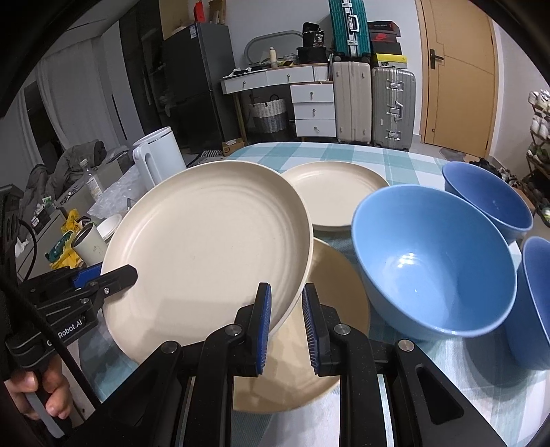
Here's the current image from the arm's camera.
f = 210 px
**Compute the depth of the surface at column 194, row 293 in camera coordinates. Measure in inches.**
Estimated at 6.2 in.

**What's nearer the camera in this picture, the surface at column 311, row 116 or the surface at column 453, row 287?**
The surface at column 453, row 287.

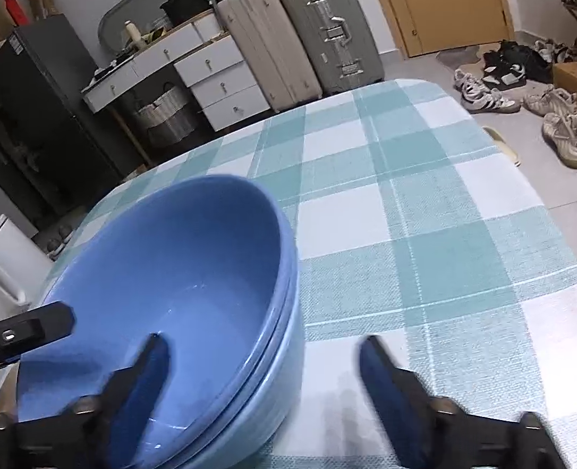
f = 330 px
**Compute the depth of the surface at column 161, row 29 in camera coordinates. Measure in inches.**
Estimated at 63.0 in.

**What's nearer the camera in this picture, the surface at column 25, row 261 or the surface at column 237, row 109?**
The surface at column 25, row 261.

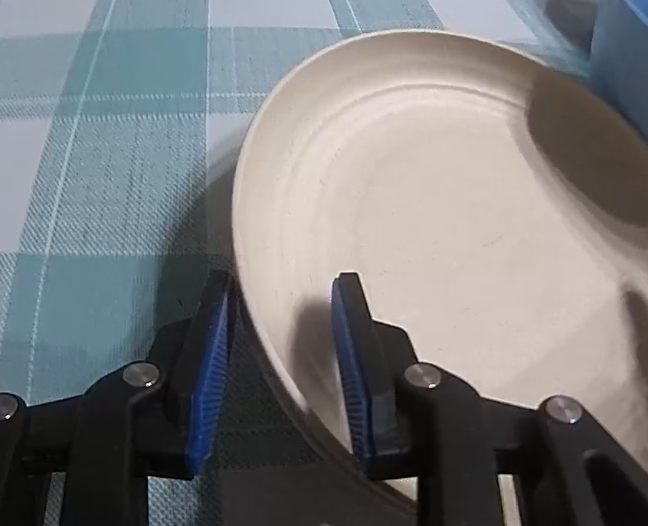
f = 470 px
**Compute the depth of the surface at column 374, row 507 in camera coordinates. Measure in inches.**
Estimated at 6.0 in.

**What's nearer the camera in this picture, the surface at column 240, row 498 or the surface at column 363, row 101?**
The surface at column 240, row 498.

